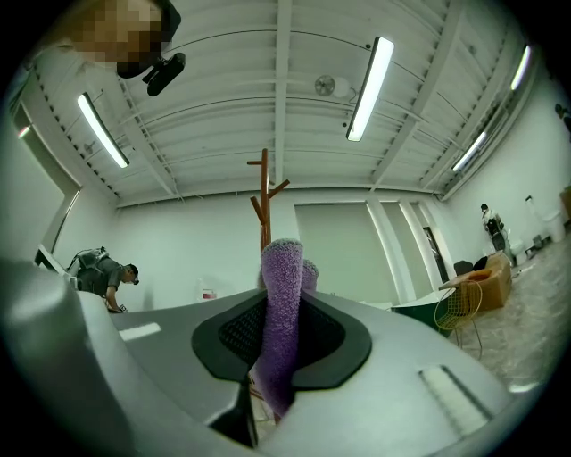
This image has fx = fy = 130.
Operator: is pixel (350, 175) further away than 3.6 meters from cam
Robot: No.
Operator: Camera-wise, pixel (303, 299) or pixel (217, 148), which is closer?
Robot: Pixel (303, 299).
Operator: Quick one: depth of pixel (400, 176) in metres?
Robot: 2.29 meters.
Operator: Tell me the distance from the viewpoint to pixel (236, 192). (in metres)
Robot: 2.19 meters.
